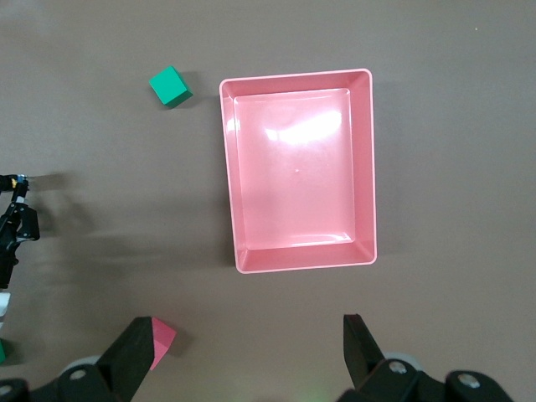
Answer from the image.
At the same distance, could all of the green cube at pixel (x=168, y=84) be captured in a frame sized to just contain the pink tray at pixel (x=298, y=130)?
Yes.
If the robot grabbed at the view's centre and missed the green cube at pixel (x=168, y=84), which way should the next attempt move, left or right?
Left.
